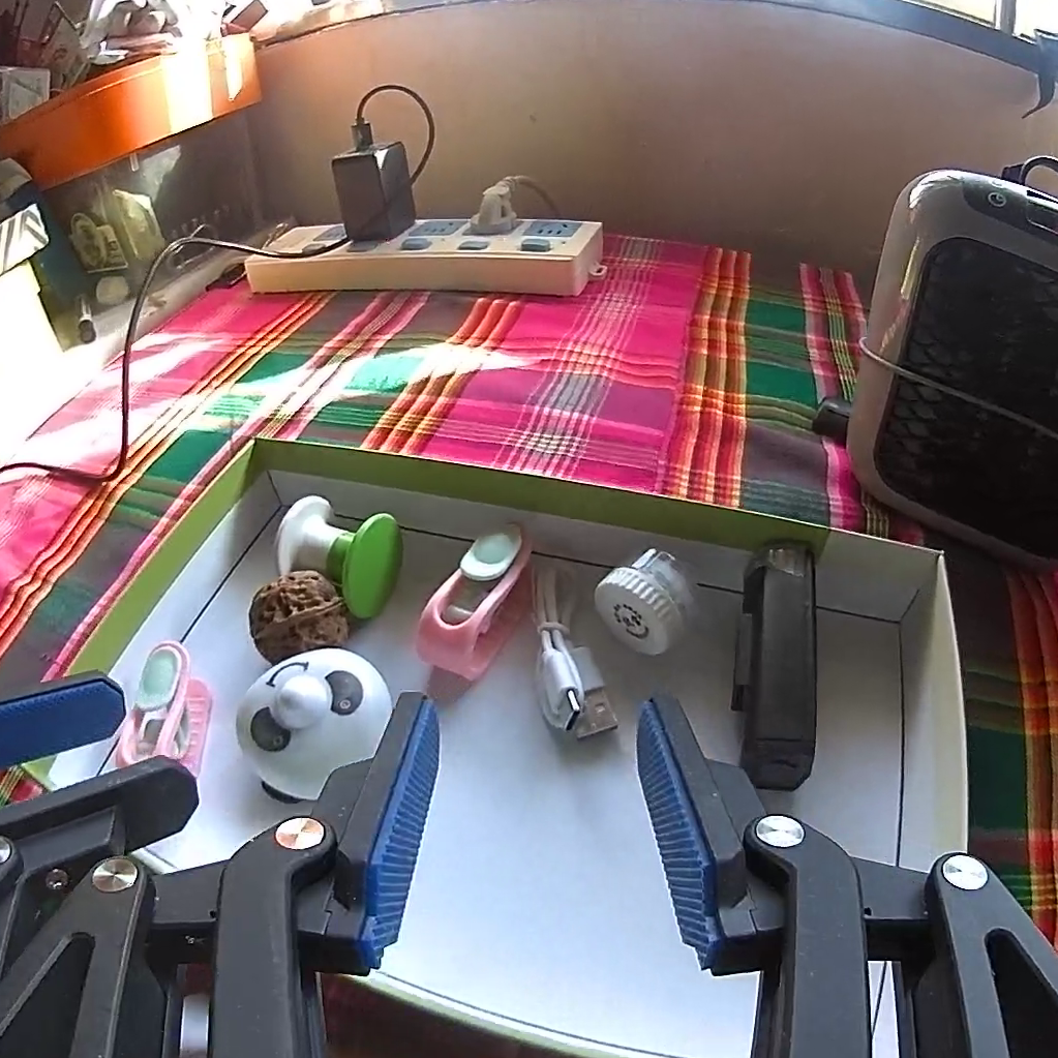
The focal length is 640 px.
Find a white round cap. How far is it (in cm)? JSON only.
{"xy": [643, 605], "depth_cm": 17.0}
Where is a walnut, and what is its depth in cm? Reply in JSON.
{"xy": [300, 615], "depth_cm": 17.4}
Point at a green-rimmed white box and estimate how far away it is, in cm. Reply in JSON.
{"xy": [941, 768], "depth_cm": 12.9}
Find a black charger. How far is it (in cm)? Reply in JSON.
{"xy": [371, 192], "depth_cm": 36.3}
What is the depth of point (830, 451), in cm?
24.9
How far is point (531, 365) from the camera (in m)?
0.305
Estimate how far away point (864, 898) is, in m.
0.067
